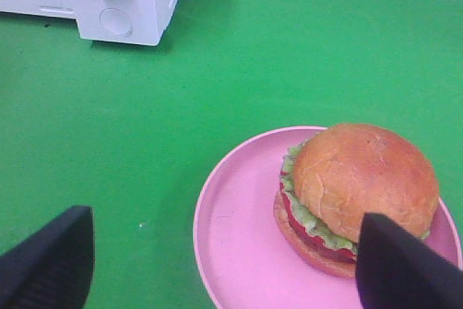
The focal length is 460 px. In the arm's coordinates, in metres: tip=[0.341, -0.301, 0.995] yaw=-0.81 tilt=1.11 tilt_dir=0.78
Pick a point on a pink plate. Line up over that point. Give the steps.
Pink plate: pixel (239, 250)
Spot straight below the gripper: below the picture
Offset right in the picture ≈ 0.006 m
Offset up in the picture ≈ 0.120 m
Picture right, in the arm's axes = (cos(yaw), sin(yaw)) = (cos(-0.81), sin(-0.81)) = (0.689, -0.724)
Picture up, in the arm's axes = (-sin(yaw), cos(yaw)) = (0.724, 0.689)
Move = offset right × picture right + offset up × picture up = 0.006 × (0.689, -0.724) + 0.120 × (0.724, 0.689) = (0.091, 0.078) m
Goal = tip + move = (0.341, -0.301) + (0.091, 0.078) = (0.432, -0.223) m
Length of the move = √(0.091² + 0.078²) = 0.120 m
Already lined up (within 0.02 m)? 0.120 ≥ 0.02, so no
